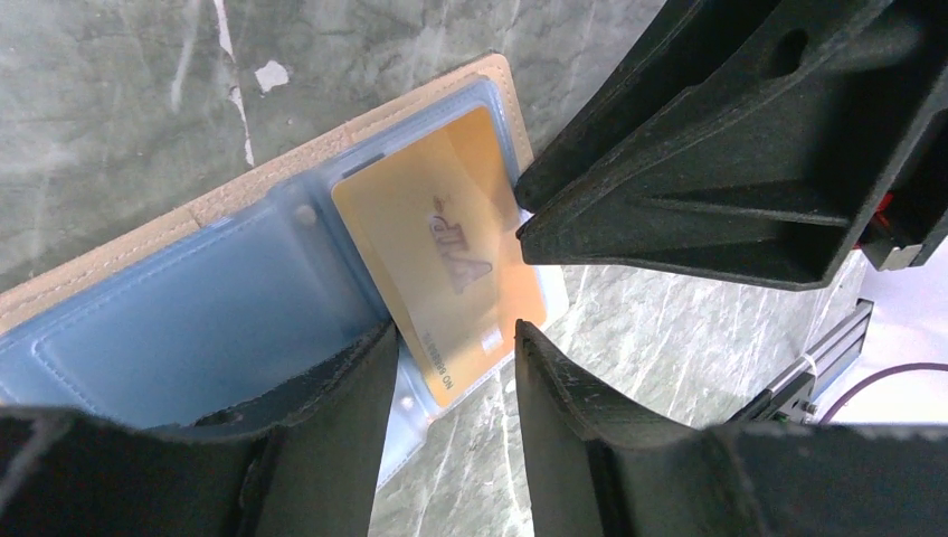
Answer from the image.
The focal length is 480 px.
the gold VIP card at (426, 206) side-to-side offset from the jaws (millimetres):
left 8
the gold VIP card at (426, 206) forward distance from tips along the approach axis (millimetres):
24
